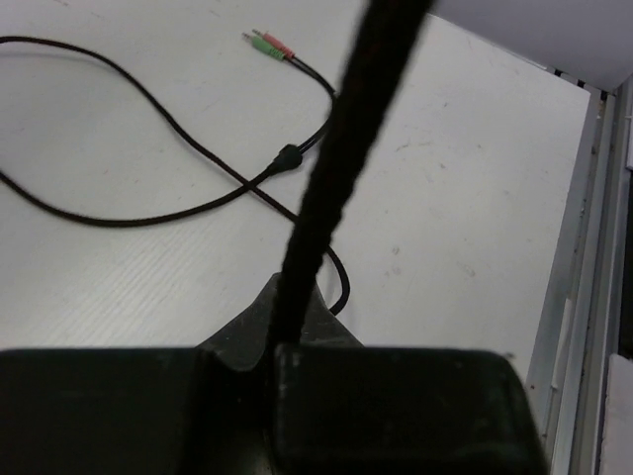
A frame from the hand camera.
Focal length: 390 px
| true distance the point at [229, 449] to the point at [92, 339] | 7.1 inches. |
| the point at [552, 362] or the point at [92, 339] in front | The point at [92, 339]. |
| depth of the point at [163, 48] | 13.1 inches. |
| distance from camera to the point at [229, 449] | 2.1 inches. |
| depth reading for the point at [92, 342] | 7.9 inches. |
